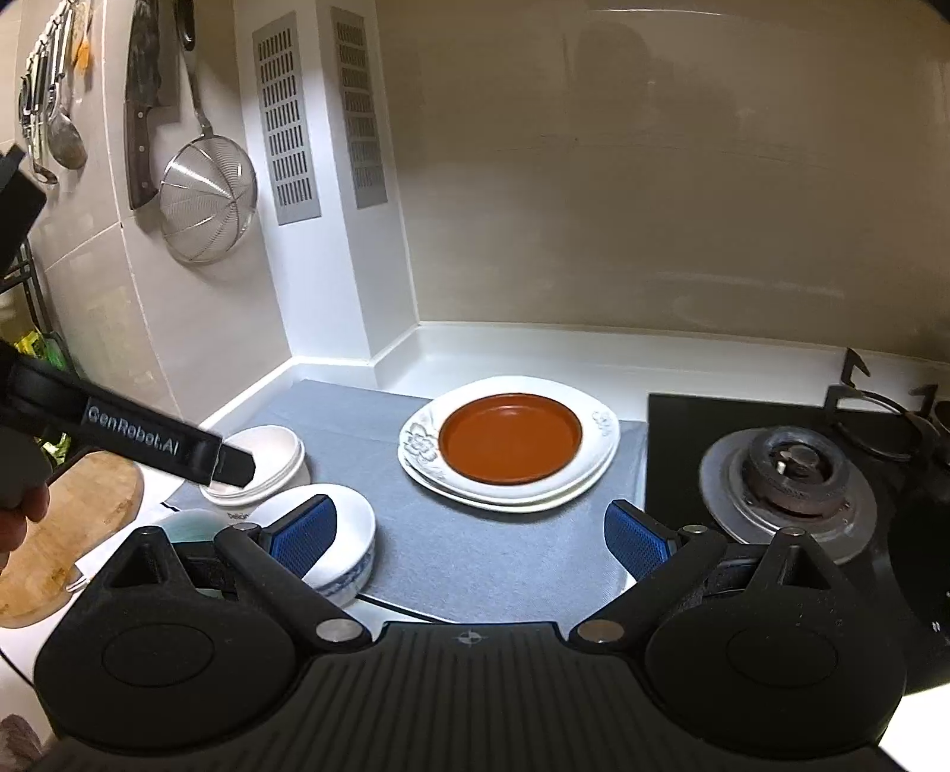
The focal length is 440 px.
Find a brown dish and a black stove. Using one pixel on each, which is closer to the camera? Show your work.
Brown dish: pixel (503, 438), depth ≈ 45.4 cm
Black stove: pixel (823, 451), depth ≈ 32.5 cm
Compare the depths: 32.5 < 45.4
Answer: black stove
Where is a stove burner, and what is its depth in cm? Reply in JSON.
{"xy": [763, 481], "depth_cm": 31.8}
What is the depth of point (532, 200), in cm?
54.6
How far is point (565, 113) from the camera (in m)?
0.470
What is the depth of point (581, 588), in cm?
29.7
